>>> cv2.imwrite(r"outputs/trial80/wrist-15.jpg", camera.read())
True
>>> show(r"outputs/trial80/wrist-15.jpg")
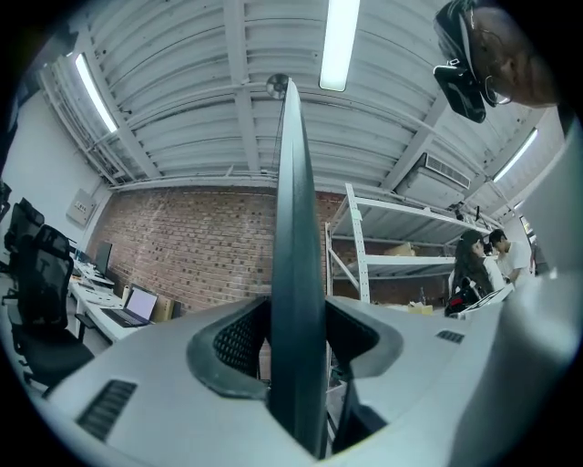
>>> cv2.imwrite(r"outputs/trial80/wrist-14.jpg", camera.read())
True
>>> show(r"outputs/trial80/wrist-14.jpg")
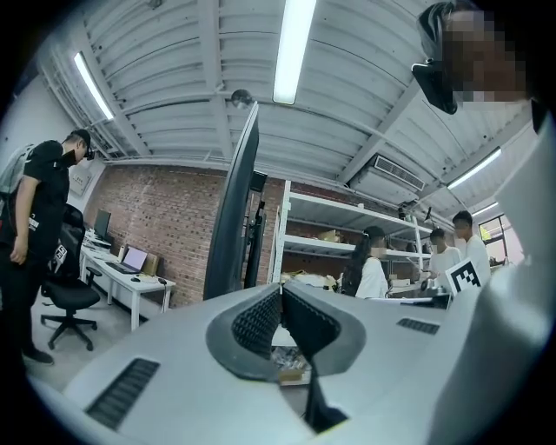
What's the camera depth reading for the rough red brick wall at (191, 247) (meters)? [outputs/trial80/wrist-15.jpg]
~1.36 metres

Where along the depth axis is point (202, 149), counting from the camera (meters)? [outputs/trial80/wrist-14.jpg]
~2.03 metres

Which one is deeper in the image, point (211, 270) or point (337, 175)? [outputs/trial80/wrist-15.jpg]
point (337, 175)

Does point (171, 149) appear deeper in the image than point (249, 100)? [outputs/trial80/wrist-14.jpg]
yes

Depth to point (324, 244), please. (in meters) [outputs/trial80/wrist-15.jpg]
~1.44 metres

